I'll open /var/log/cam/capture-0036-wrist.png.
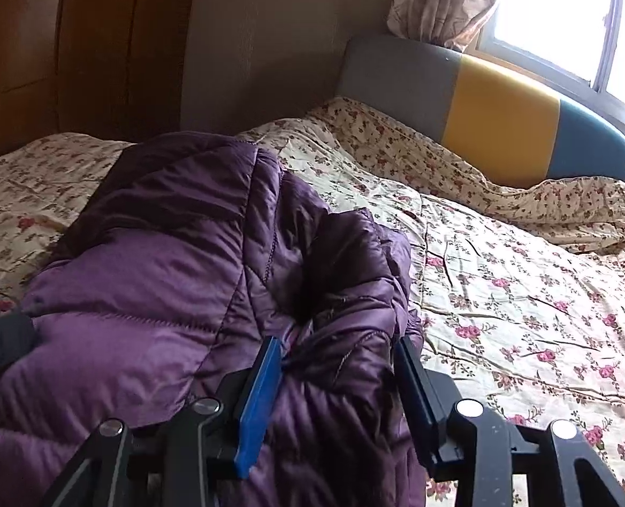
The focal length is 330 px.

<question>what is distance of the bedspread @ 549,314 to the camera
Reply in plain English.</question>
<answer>The depth is 34.5 centimetres.</answer>
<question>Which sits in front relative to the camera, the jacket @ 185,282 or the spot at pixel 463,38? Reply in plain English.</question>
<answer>That would be the jacket @ 185,282.</answer>
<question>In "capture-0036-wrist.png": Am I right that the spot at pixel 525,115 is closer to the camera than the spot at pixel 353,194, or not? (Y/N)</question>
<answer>N</answer>
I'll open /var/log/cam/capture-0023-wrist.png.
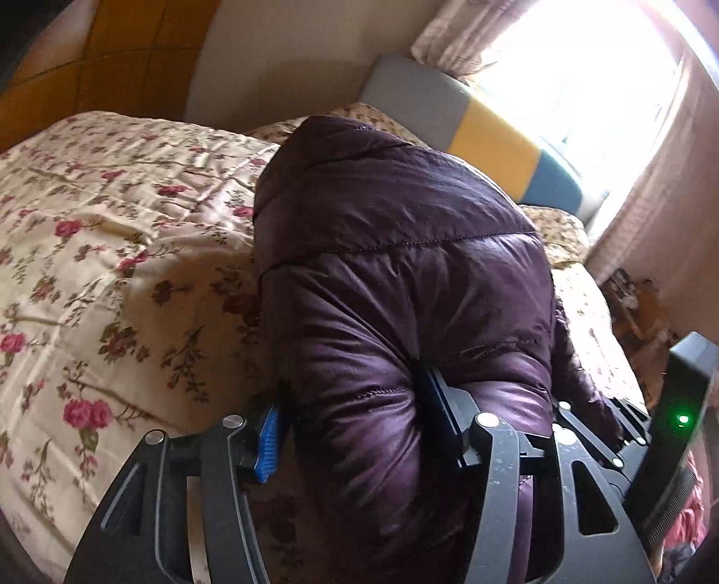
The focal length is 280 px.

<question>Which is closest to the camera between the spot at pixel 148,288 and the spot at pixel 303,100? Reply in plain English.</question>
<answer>The spot at pixel 148,288.</answer>
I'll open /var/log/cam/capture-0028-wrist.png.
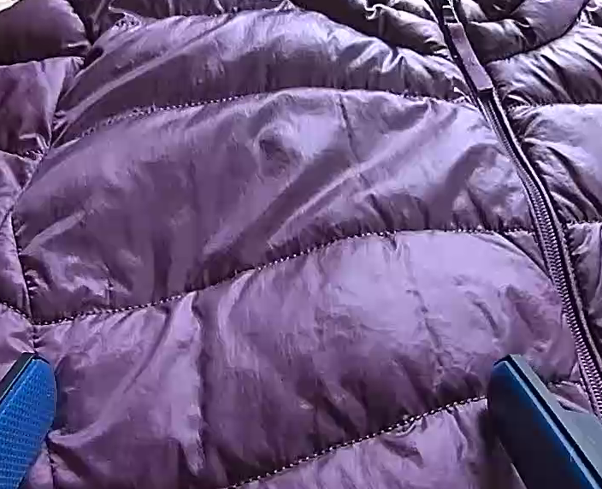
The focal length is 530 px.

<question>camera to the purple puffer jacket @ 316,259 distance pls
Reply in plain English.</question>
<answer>It's roughly 13.6 centimetres from the lens.</answer>
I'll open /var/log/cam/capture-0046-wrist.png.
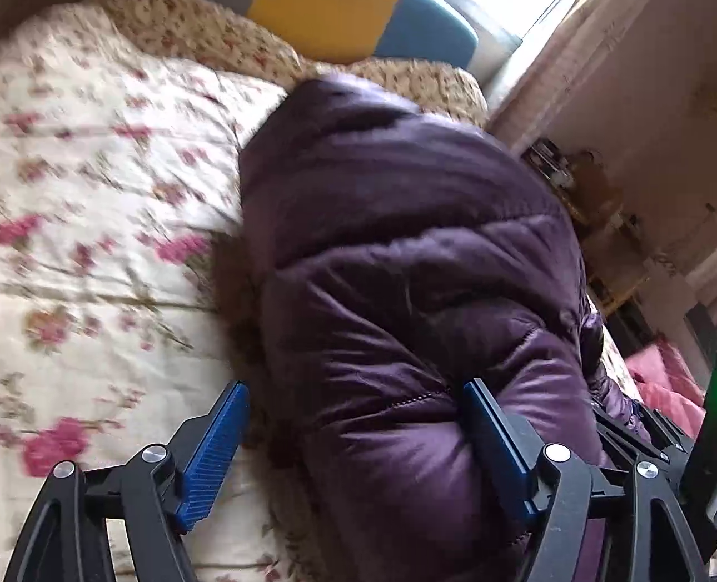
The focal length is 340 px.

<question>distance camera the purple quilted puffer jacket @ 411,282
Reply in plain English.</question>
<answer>The purple quilted puffer jacket @ 411,282 sits about 11.5 centimetres away.</answer>
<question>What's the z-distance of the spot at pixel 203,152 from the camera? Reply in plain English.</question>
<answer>About 22.3 centimetres.</answer>
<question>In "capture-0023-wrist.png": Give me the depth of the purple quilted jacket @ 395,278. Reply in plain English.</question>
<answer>Somewhere near 10.2 centimetres.</answer>
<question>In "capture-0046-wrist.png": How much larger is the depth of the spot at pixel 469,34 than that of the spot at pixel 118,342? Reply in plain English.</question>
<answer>About 79.1 centimetres further away.</answer>
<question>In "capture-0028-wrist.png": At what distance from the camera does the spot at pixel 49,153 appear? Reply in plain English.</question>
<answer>The spot at pixel 49,153 sits about 14.5 centimetres away.</answer>
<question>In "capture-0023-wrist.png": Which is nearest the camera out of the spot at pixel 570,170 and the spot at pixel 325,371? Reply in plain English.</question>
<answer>The spot at pixel 325,371.</answer>
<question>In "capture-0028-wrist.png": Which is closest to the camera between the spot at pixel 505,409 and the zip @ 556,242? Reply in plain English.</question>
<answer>the spot at pixel 505,409</answer>
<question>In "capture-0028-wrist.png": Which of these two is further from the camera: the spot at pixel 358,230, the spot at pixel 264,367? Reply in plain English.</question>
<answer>I'd go with the spot at pixel 358,230.</answer>
